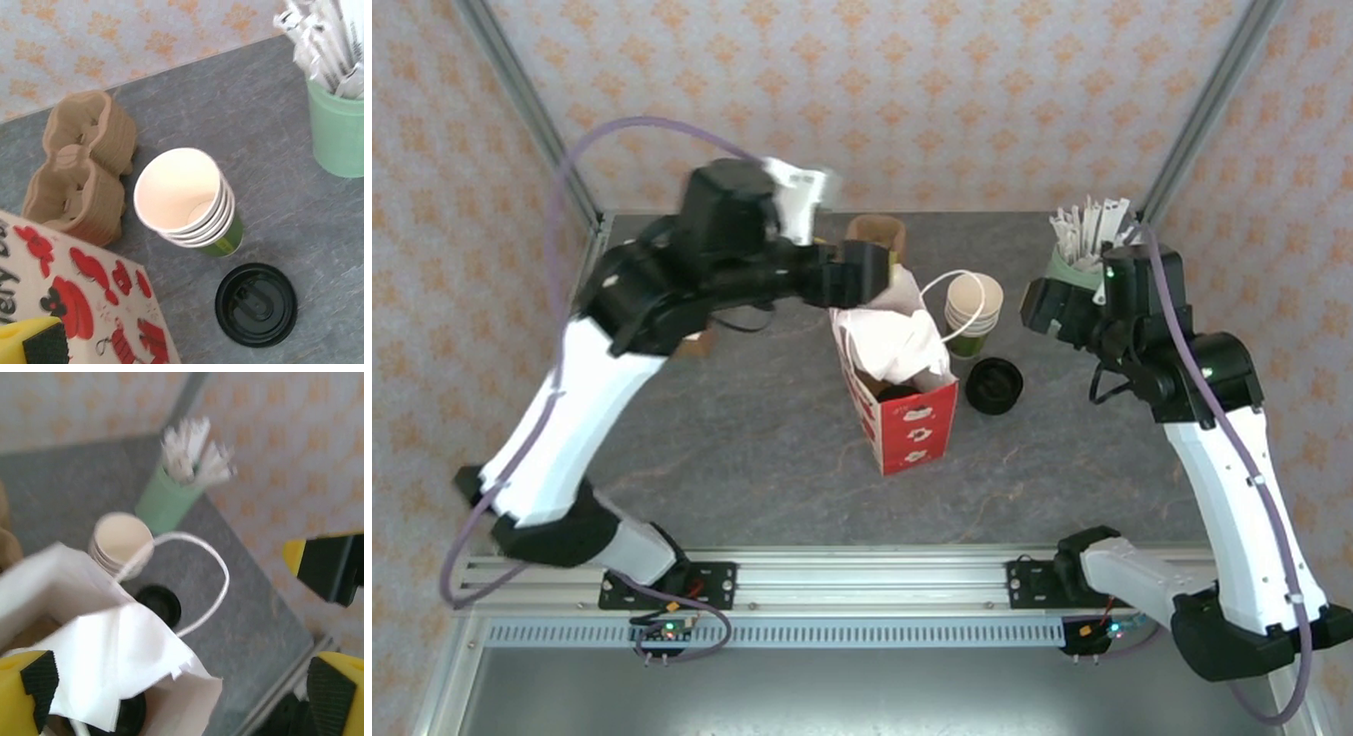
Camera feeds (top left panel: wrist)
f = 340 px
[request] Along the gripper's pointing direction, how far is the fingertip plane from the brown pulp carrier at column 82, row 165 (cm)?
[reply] 35.0 cm forward.
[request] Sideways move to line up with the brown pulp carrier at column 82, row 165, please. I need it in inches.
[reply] I'd say 7.7 in left.
